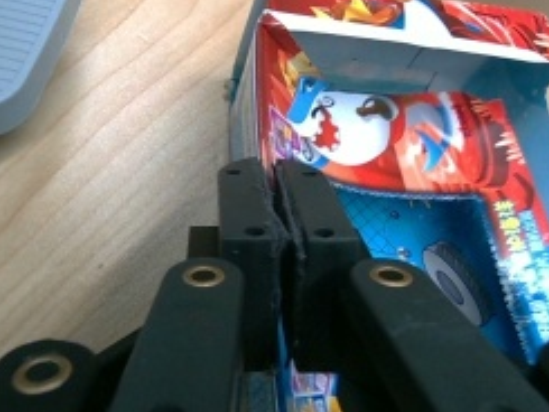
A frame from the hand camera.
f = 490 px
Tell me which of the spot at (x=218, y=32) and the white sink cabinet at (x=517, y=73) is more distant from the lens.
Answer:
The camera can't see the white sink cabinet from here.
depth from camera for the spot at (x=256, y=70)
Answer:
Roughly 12.2 centimeters.
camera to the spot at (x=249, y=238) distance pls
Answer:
I'd say 8.0 centimeters.
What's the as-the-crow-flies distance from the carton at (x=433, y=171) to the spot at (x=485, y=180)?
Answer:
roughly 1.4 centimeters
